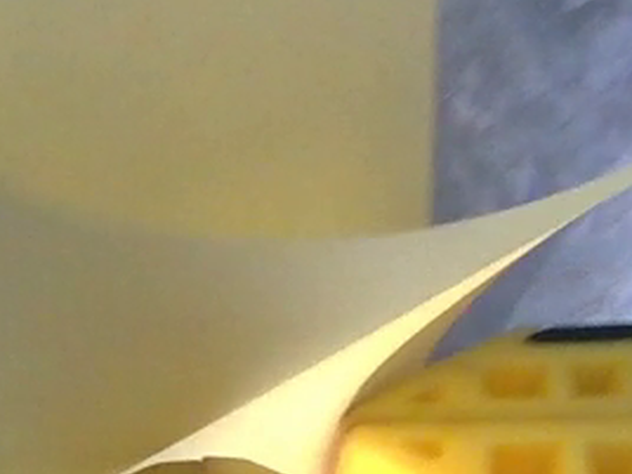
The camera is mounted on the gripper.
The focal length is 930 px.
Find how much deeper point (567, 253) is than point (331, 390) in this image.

around 5.7 centimetres

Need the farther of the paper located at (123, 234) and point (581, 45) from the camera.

point (581, 45)

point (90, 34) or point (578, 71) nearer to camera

point (90, 34)

